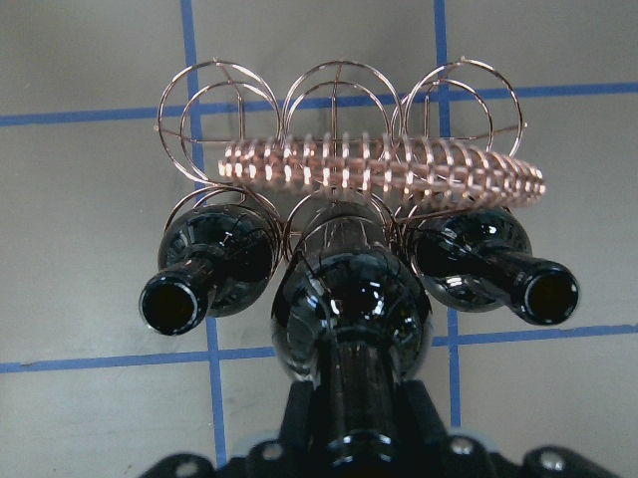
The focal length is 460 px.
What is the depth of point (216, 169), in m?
0.440
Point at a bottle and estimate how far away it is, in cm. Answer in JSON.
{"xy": [215, 256], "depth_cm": 24.5}
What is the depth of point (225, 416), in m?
0.458
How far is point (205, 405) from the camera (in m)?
0.457
